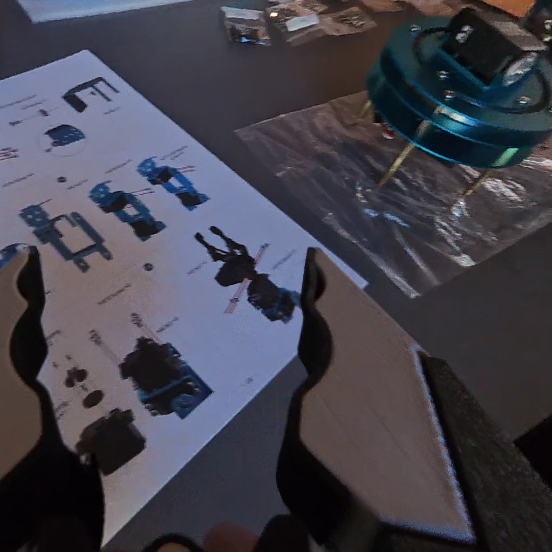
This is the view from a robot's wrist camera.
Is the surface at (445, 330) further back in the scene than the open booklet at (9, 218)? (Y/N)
Y.

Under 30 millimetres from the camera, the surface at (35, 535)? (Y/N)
N.

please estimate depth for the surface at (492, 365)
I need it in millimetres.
287 millimetres.

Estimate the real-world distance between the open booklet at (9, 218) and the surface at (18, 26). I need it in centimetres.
20.6 centimetres.

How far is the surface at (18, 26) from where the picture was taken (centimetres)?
32.6 centimetres.

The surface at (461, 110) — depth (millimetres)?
284 millimetres.

